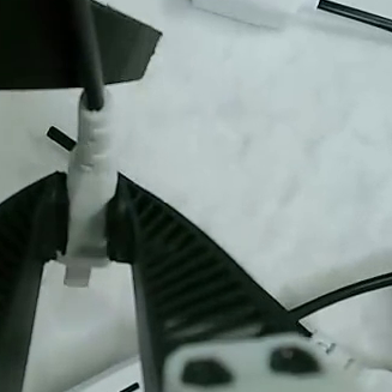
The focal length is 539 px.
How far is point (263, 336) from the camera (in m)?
0.083
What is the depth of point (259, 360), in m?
0.077
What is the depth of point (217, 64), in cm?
26.4
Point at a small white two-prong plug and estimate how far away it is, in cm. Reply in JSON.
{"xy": [88, 154], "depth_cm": 12.6}
